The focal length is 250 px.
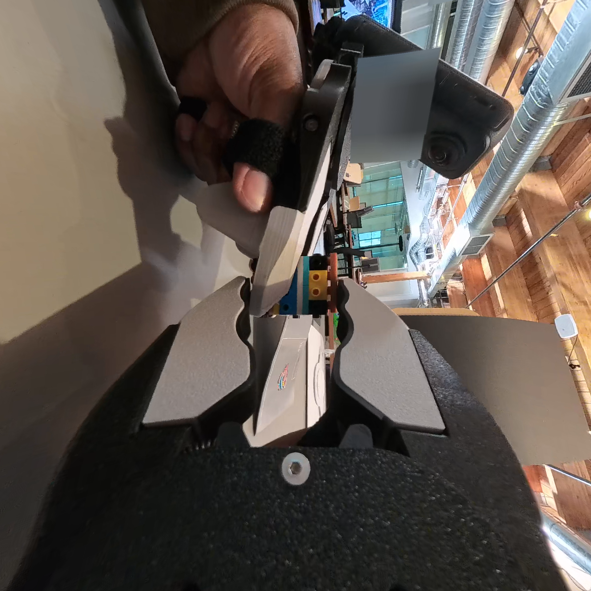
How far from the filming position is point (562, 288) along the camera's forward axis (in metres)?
2.858

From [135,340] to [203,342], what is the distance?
0.229 ft

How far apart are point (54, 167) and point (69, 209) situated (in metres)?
0.016

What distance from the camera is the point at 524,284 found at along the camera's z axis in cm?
406.4

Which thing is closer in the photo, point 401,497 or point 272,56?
point 401,497

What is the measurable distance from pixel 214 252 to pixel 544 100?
3.428 meters

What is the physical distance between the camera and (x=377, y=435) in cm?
6.6

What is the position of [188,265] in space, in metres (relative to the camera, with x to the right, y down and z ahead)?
(-0.075, -0.021, 0.173)

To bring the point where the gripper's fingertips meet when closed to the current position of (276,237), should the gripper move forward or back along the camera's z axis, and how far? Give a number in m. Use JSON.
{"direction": "back", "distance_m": 0.029}

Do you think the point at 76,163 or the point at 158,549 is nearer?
the point at 158,549

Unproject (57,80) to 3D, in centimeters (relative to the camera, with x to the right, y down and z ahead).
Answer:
(-10.1, -9.1, 10.5)

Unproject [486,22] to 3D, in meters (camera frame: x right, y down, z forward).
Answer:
(2.527, -3.604, 3.275)

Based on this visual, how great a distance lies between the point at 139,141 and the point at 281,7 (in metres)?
0.100

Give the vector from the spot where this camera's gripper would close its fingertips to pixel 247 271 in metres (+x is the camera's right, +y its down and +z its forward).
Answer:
(-0.051, -0.016, 0.116)

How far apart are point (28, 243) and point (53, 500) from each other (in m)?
0.089

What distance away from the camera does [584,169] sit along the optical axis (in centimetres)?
281.7

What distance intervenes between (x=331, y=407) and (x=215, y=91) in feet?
0.592

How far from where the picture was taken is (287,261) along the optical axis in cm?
12.0

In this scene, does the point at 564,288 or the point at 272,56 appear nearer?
the point at 272,56

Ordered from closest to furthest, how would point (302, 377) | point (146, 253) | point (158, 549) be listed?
point (158, 549) < point (146, 253) < point (302, 377)

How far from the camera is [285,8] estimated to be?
0.399 feet

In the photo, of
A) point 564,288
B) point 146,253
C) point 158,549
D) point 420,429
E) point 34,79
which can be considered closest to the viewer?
point 158,549

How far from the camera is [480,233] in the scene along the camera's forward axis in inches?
151.98

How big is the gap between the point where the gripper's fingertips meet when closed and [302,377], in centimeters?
31.9

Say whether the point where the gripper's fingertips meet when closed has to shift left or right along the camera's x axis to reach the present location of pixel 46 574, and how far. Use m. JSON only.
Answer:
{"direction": "left", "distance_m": 0.040}

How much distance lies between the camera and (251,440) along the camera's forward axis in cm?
23.9

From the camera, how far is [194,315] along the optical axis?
0.097 metres
